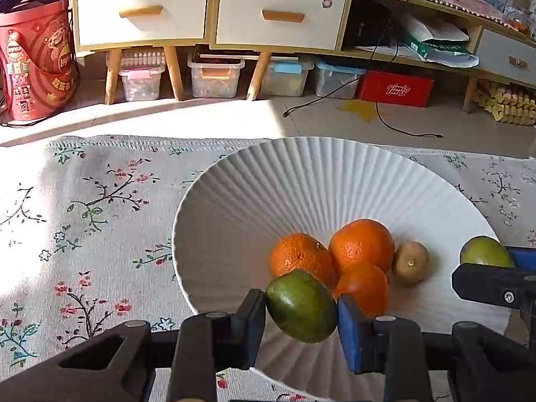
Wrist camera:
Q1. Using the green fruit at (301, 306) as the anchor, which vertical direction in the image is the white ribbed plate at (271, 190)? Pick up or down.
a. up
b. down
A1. a.

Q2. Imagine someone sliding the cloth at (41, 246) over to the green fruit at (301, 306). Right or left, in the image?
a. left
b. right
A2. b.

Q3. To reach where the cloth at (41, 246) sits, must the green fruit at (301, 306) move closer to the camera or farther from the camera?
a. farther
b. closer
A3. a.

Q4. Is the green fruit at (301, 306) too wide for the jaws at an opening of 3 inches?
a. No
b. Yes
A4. a.

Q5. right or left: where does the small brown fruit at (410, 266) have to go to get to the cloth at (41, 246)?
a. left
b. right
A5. a.

